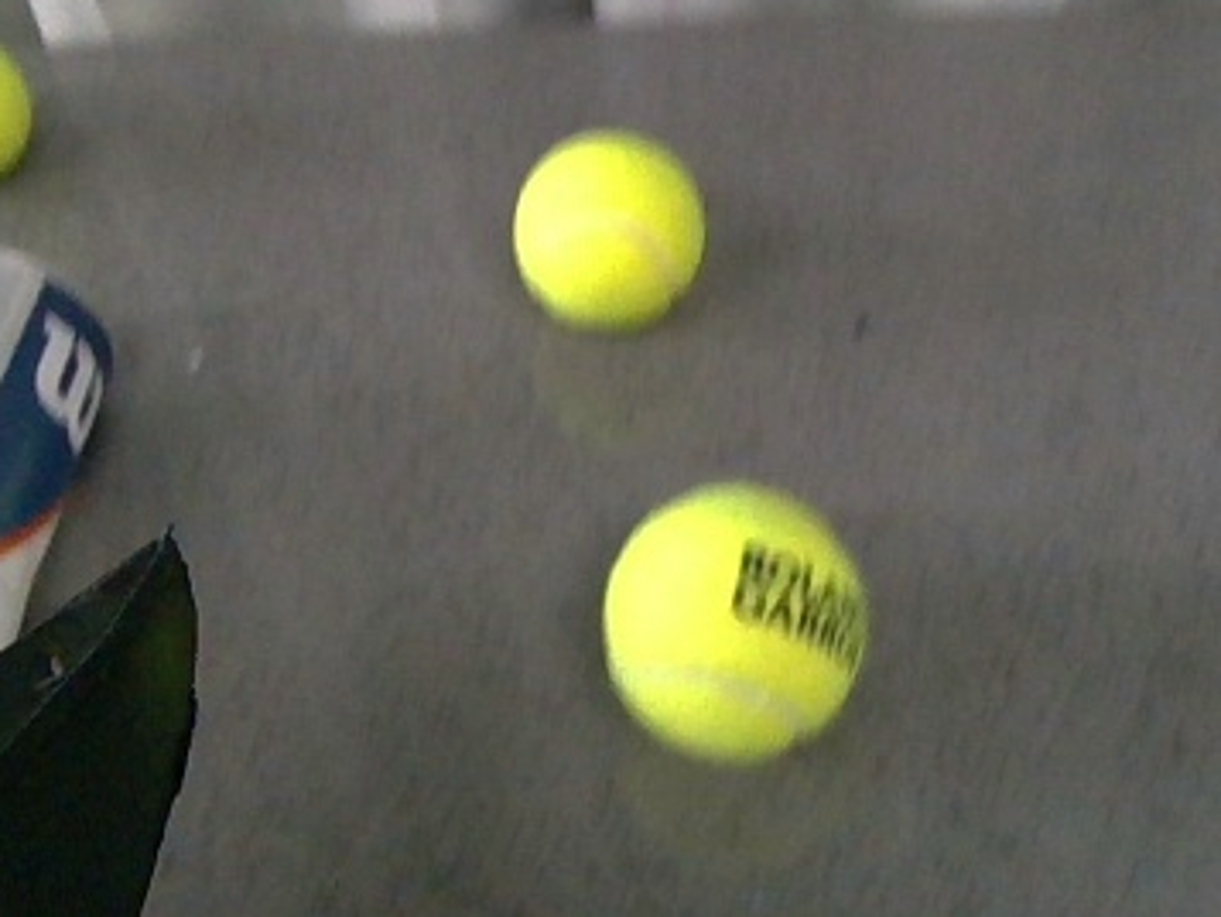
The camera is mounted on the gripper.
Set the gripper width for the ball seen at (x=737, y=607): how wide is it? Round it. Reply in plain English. 7 cm or so.
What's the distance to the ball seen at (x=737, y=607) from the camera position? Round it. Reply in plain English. The ball seen at (x=737, y=607) sits about 33 cm away.
